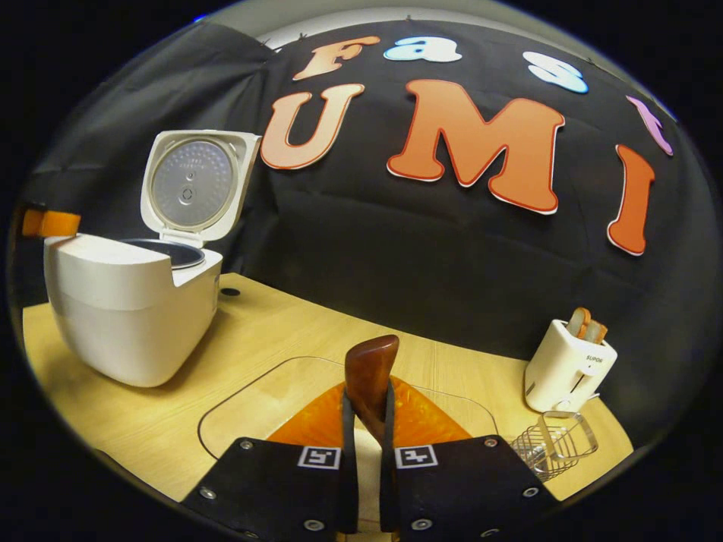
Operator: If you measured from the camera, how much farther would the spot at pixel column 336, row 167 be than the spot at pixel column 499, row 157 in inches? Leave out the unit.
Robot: 4.8
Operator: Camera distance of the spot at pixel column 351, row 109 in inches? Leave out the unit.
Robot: 16.8
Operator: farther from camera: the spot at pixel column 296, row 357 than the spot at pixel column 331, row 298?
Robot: no
